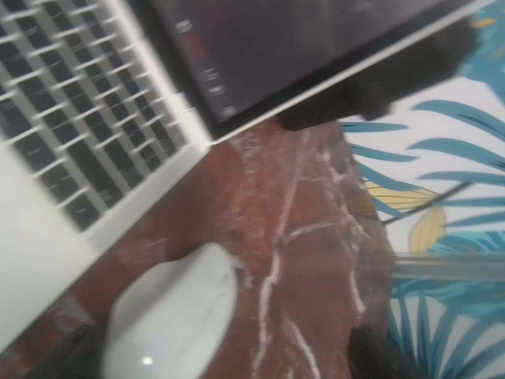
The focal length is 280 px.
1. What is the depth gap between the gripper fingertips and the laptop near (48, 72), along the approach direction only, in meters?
0.104 meters.
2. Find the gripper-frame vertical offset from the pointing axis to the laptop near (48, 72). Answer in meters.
Up 0.070 meters.
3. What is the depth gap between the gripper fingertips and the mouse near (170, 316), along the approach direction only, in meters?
0.052 meters.
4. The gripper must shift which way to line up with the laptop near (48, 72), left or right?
Left.
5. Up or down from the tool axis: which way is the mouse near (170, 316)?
Down.
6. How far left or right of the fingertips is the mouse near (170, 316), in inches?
Left 1.3 inches.
